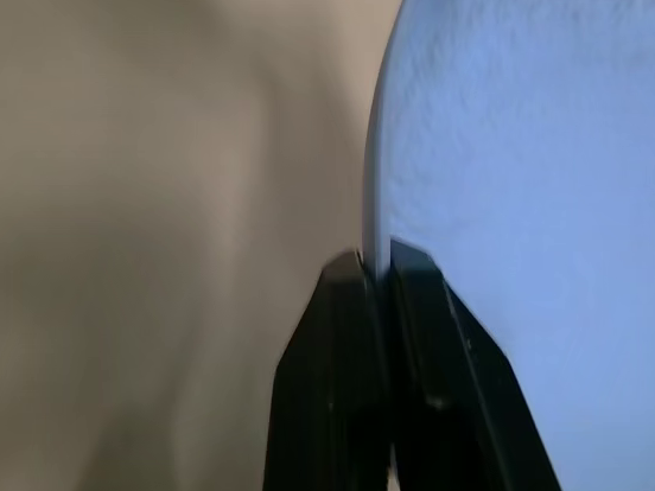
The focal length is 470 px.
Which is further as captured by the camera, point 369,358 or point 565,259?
point 565,259

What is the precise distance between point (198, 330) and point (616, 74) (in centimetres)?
15.3

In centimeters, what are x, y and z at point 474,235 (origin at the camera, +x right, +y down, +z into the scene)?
(3.5, -0.2, 11.2)

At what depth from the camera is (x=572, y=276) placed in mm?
122

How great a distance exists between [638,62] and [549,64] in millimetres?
35

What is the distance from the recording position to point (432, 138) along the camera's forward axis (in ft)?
0.35

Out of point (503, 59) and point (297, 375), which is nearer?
point (297, 375)

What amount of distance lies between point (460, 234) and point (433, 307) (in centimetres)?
4.6

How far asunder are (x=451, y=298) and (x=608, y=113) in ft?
0.33

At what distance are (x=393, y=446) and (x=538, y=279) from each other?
0.07 meters

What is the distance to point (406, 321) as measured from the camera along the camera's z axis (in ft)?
0.22

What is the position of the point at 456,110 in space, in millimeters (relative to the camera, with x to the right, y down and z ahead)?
(31, -33, 112)

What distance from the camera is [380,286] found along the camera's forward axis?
78 mm

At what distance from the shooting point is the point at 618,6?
13.6 cm

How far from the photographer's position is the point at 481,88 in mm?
117

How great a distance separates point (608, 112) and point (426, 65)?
6.7cm

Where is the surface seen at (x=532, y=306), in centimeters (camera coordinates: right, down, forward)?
(5.0, 1.5, 11.6)

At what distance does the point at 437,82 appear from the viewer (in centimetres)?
10.8

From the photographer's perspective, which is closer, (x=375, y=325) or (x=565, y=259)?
(x=375, y=325)

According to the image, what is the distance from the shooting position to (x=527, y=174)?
0.398ft

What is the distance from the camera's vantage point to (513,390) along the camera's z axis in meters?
0.06
